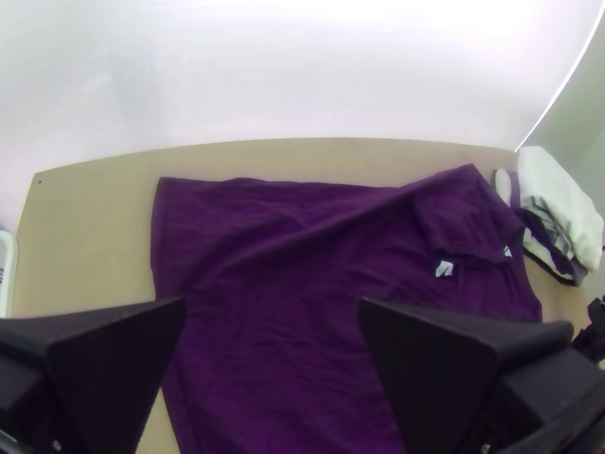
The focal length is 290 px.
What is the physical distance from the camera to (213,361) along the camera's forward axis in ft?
0.922

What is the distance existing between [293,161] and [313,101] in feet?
0.598

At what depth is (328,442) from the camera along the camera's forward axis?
258mm

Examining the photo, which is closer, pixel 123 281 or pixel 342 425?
pixel 342 425

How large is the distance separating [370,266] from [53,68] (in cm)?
62.9

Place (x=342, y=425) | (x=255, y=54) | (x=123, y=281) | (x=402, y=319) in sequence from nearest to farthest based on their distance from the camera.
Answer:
1. (x=402, y=319)
2. (x=342, y=425)
3. (x=123, y=281)
4. (x=255, y=54)

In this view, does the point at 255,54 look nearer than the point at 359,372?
No

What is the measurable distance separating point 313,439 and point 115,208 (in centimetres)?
40.6

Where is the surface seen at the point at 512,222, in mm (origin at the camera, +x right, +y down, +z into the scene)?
(405, -11, 447)

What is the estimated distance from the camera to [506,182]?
1.665ft

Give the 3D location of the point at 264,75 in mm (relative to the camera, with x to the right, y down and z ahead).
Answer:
(-65, -285, 487)

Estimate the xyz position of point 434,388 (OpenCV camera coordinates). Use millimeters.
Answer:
(36, 41, 62)

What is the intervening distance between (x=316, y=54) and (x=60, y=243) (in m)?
0.539

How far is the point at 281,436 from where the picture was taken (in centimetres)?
25.4

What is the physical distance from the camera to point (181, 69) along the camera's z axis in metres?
0.429

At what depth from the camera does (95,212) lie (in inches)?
13.73

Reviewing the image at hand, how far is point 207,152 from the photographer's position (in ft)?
1.469

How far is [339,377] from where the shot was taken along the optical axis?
304 mm

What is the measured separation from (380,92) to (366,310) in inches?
23.51

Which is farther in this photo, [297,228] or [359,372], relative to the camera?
[297,228]

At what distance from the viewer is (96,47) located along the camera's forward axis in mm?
326

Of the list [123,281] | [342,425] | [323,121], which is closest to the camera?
[342,425]

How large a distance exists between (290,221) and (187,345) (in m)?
0.202
